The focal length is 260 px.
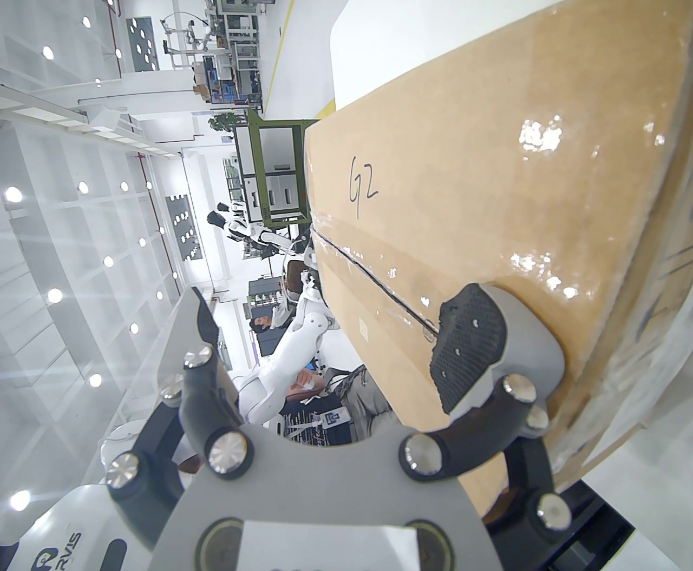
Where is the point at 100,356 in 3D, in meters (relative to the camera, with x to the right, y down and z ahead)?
(-4.129, 1.396, 4.236)

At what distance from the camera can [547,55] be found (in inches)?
2.44

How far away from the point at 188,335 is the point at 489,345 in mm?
100

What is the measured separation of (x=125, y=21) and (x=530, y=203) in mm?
7689

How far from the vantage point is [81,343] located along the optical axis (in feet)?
13.063

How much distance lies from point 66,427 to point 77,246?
2867mm

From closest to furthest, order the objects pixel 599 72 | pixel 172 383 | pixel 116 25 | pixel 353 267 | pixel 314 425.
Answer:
pixel 599 72, pixel 172 383, pixel 353 267, pixel 314 425, pixel 116 25

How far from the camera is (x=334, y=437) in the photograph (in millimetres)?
904

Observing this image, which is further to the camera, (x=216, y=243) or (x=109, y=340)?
(x=216, y=243)

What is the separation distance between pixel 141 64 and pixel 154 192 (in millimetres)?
2586

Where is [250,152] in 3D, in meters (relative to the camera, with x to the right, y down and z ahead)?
(-0.605, -0.841, 1.731)

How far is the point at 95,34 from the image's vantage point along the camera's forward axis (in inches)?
165.02

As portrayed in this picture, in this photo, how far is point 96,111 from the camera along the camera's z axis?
4.288 meters

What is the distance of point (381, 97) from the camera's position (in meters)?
0.144

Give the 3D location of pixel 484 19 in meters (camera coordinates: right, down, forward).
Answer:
(0.143, -0.253, 0.228)

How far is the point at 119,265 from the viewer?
495.3cm

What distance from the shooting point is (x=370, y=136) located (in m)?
0.164

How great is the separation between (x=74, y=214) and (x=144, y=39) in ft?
12.004

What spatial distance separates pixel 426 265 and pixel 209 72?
6.192 metres

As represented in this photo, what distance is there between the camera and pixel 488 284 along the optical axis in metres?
0.098

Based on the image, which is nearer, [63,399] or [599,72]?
[599,72]

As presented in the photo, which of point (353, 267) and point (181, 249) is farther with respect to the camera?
point (181, 249)

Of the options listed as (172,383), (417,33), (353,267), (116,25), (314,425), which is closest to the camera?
(172,383)
